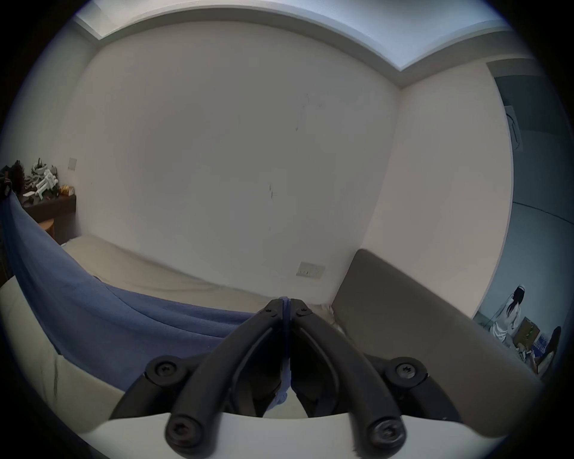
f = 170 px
Tell me the depth offset from the surface at column 418, row 307 to the surface at column 392, row 143. 0.453 m
What is the distance between the camera and the surface at column 197, row 228? 0.886 m
What's the camera's distance to the surface at column 387, row 241? 0.876 m
the depth at the surface at column 199, row 200? 0.853 m
I'd like the distance from the camera to the surface at column 190, row 142. 0.764 m
how far away is the surface at column 392, row 143 from the surface at column 418, row 307 1.054 m
If I'm looking through this camera, how far away is the surface at column 197, row 119? 0.737 m
